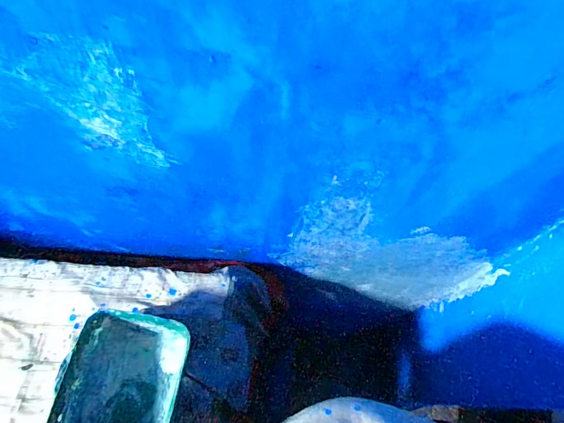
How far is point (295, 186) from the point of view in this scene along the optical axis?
1.722 ft

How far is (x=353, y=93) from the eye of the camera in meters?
0.369

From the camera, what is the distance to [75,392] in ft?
1.675

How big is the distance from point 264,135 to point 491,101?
0.231m

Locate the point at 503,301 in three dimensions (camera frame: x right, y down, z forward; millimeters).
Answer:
(403, 163, 667)

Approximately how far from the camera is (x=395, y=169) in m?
0.475

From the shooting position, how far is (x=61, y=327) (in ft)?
2.085

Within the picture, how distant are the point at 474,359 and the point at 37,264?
85.3cm

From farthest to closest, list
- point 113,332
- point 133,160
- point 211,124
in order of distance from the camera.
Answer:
point 113,332 → point 133,160 → point 211,124

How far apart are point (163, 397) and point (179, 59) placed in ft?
1.551

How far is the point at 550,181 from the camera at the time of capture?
475 mm

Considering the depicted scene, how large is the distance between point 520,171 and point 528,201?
0.090 m

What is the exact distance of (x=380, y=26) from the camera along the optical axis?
306 mm

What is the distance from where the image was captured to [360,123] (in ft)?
1.330

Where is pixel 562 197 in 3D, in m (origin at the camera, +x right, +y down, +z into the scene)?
(0.382, -0.018, 0.506)

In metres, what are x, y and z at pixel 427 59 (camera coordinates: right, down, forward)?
(0.125, -0.130, 0.330)

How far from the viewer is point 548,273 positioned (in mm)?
569

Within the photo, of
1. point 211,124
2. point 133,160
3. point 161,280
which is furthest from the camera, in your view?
point 161,280

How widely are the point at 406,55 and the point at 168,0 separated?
19.7 centimetres

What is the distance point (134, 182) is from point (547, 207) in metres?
0.592

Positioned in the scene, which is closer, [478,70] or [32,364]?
[478,70]

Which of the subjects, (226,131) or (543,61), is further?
(226,131)

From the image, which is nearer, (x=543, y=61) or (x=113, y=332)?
(x=543, y=61)
